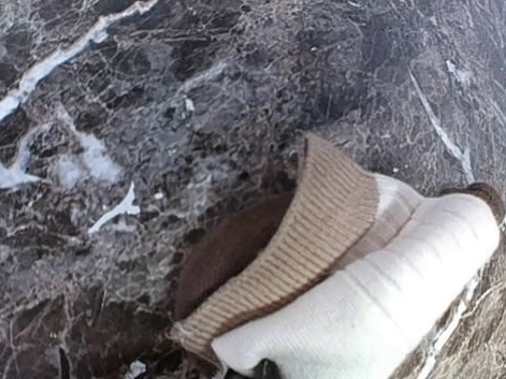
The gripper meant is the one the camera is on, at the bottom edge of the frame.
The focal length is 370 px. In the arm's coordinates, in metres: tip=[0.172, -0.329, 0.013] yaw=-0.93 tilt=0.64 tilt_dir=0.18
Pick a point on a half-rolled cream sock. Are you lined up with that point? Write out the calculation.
Half-rolled cream sock: at (337, 341)
Going straight down, the gripper lands at: (240, 362)
Gap right in the image ~ 0.017 m
Gap up in the image ~ 0.012 m
Image right, in the arm's axes = (cos(yaw), sin(yaw)) = (cos(-0.93), sin(-0.93)) = (0.598, -0.802)
Image up, in the arm's axes = (-sin(yaw), cos(yaw)) = (0.802, 0.598)
Move = gap right * image right + gap up * image up = 0.017 * (0.598, -0.802) + 0.012 * (0.802, 0.598) = (0.020, -0.006) m
New position = tip + move = (0.172, -0.329) + (0.020, -0.006) = (0.192, -0.335) m
Distance to move = sqrt(0.020**2 + (-0.006)**2) = 0.021 m
Lined up (within 0.02 m)? 0.021 >= 0.02, so no
